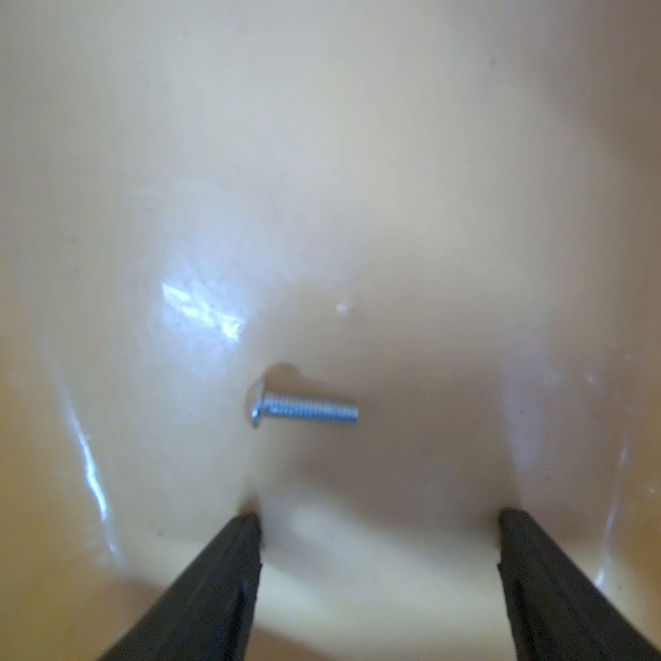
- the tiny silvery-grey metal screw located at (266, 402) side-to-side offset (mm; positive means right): -24
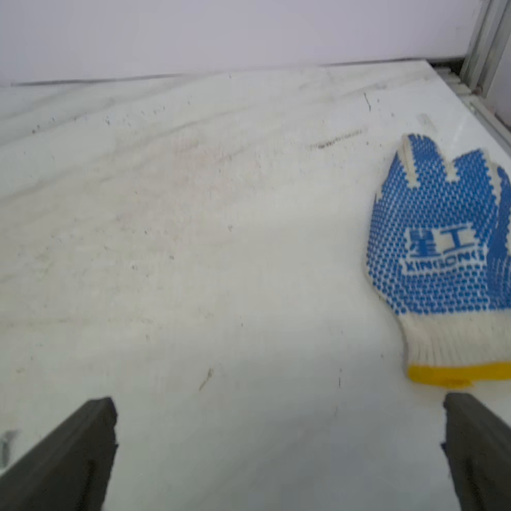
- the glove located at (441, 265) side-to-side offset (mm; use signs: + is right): 101
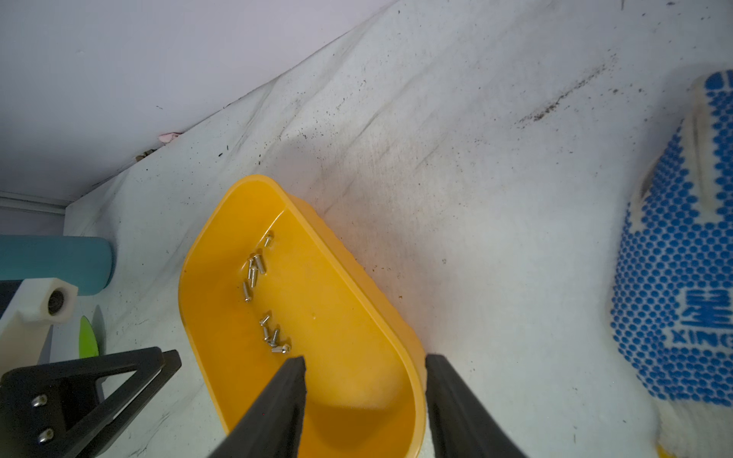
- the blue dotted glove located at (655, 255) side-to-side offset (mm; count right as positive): 163
